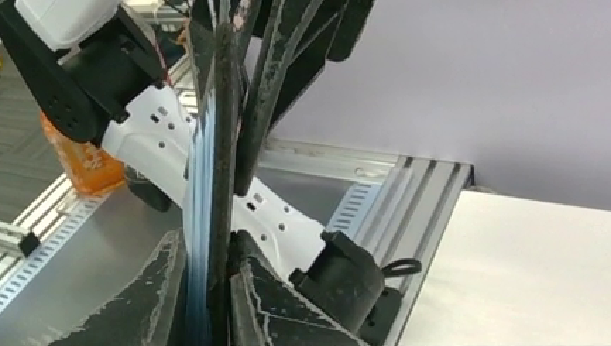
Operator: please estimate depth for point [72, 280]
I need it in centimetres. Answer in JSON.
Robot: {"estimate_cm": 74.3}
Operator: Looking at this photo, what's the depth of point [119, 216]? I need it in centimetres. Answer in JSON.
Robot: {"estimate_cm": 82.6}
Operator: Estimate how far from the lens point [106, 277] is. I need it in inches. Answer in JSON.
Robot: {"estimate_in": 29.1}
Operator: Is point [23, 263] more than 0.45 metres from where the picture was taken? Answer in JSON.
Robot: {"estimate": true}
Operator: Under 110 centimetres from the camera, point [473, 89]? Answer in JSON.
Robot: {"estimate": true}
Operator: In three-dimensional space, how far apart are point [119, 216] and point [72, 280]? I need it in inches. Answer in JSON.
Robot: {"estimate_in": 4.6}
